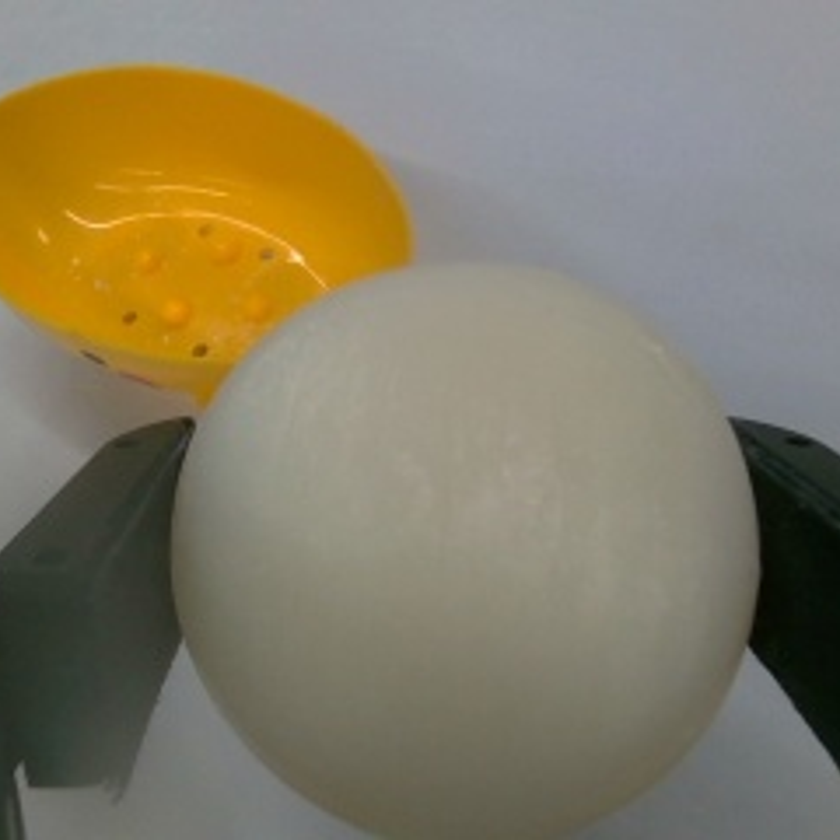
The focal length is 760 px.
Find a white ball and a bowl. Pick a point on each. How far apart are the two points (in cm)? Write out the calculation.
White ball: pixel (467, 554), depth: about 6.9 cm
Bowl: pixel (162, 201), depth: about 20.5 cm
Gap across the image: about 9.9 cm
Depth gap = 20.5 - 6.9 = 13.6 cm
Total distance = sqrt(gap across the image^2 + depth gap^2) = sqrt(9.9^2 + 13.6^2) = 16.8 cm
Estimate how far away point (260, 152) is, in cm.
19.1
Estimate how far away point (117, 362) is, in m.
0.159
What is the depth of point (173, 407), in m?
0.212
